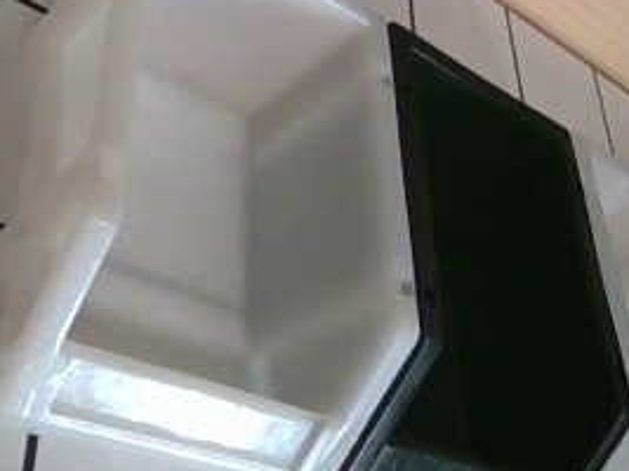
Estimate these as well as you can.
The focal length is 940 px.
Question: Which is nearer to us in this shot, the spot at (x=404, y=5) or the spot at (x=55, y=462)? Format: JSON
Answer: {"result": "spot at (x=55, y=462)"}

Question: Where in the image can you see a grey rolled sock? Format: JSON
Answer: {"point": null}

Question: From the camera, how far is the black bin near (x=505, y=319)? Measure in metres. Format: JSON
Answer: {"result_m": 0.431}

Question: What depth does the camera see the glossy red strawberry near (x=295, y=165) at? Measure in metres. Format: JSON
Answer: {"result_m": null}

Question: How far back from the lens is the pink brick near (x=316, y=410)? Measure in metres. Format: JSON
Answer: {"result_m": null}

